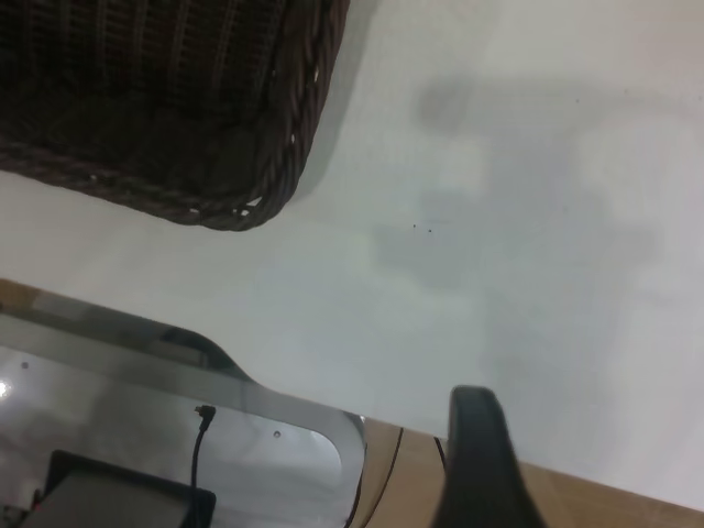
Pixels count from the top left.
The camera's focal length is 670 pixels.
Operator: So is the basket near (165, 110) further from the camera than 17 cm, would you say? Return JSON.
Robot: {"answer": true}
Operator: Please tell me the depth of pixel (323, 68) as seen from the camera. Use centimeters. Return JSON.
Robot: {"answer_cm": 29.0}
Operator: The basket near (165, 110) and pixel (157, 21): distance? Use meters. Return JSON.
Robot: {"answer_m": 0.048}
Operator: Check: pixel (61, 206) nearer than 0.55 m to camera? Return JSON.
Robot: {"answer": true}
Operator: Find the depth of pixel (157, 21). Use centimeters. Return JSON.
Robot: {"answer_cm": 37.0}
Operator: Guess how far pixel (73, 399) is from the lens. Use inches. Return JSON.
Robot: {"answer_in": 30.3}
